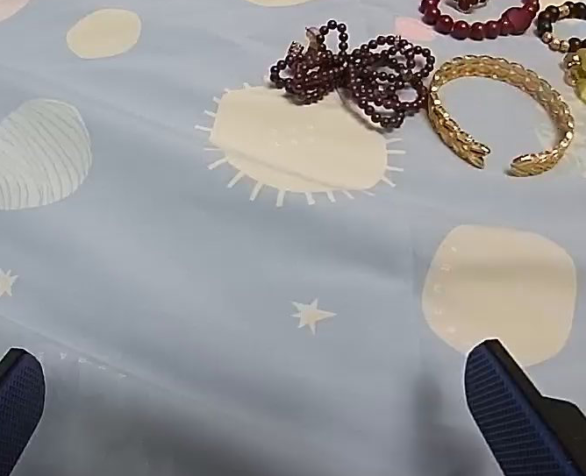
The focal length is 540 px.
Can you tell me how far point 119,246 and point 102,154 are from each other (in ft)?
0.126

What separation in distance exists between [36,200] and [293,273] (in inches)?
3.43

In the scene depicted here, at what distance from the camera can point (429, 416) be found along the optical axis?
0.133m

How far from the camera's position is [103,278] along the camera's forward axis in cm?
15.0

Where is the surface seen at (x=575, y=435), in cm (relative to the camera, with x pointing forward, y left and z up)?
(7.9, -4.9, -3.4)

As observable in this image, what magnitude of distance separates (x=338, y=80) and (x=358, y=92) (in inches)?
0.52

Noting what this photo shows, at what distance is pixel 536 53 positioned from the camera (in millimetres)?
216

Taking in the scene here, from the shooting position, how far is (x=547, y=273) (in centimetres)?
15.6

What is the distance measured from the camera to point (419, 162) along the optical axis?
0.586 feet

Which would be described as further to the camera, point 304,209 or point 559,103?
point 559,103

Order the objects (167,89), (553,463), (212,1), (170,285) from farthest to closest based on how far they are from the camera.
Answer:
(212,1)
(167,89)
(170,285)
(553,463)

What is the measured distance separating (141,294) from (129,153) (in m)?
0.053

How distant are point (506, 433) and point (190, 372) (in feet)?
0.263

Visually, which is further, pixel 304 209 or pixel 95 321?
pixel 304 209

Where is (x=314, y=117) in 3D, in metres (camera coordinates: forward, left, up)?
(0.188, -0.008, 0.043)

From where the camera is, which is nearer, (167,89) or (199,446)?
(199,446)

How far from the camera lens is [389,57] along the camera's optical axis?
196mm

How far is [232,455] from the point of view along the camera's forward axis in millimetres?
126

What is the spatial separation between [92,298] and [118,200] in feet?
0.113

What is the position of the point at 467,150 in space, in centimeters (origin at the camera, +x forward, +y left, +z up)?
(17.9, -6.1, 2.9)

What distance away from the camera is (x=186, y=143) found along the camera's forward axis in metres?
0.179

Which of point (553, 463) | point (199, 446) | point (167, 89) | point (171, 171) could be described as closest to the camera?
point (553, 463)

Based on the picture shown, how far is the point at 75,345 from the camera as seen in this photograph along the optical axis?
0.456 ft
